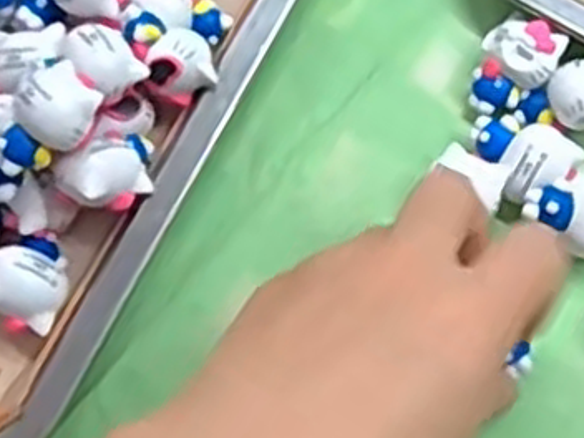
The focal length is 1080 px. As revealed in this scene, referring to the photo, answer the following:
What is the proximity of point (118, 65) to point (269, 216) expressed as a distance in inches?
2.64

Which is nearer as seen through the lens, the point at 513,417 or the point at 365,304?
the point at 365,304

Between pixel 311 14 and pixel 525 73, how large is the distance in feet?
0.270

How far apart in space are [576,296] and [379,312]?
0.101 metres

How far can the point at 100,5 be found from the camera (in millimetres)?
351

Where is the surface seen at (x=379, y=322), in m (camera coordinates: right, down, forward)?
(0.020, 0.024, 0.252)

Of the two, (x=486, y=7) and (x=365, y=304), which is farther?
(x=486, y=7)

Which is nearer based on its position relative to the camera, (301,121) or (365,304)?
(365,304)

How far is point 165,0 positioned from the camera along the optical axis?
1.181ft

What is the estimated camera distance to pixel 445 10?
14.53 inches

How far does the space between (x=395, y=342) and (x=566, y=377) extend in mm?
94

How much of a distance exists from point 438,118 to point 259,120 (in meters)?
0.060

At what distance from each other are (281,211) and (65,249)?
69 mm

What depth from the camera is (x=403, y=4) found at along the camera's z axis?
37.3 centimetres

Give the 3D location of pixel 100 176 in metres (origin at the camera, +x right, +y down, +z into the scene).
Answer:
(-0.056, -0.013, 0.328)

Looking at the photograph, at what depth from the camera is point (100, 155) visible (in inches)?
13.00

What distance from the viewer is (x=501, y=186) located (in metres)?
0.328

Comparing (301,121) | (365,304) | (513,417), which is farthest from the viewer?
(301,121)

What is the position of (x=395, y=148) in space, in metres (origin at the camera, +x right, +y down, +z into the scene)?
(0.034, -0.023, 0.354)

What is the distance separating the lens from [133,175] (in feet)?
1.104

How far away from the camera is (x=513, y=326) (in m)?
0.263

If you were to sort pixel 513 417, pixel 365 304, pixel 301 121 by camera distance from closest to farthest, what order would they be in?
pixel 365 304
pixel 513 417
pixel 301 121

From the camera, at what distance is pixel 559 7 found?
0.343 metres
